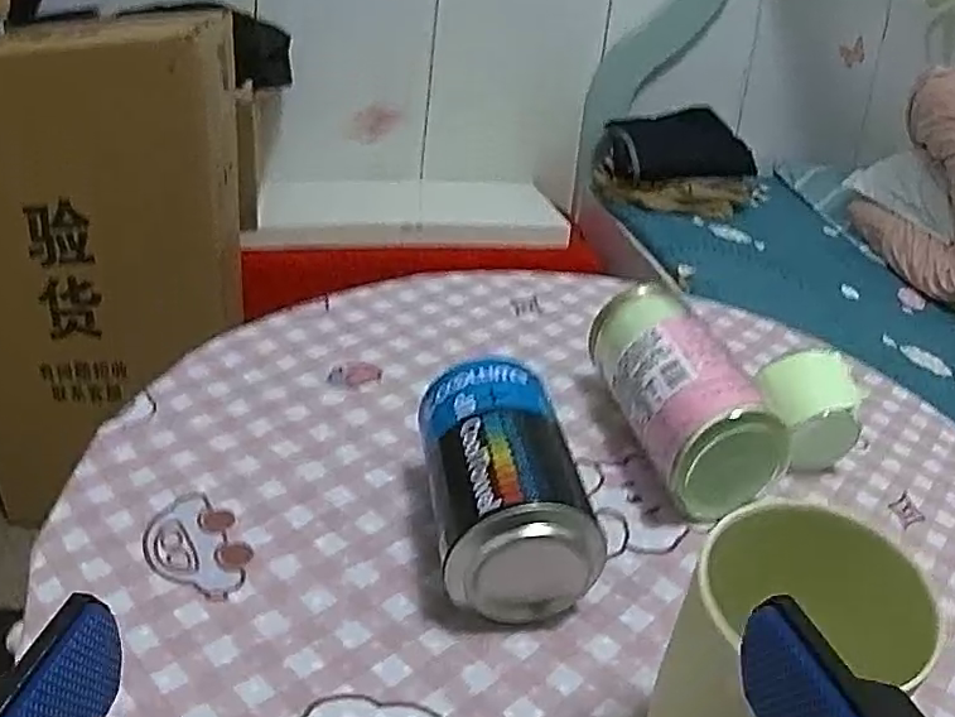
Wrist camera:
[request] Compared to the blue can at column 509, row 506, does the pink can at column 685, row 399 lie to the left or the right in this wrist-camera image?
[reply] right
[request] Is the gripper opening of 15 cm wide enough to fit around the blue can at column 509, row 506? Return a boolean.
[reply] true
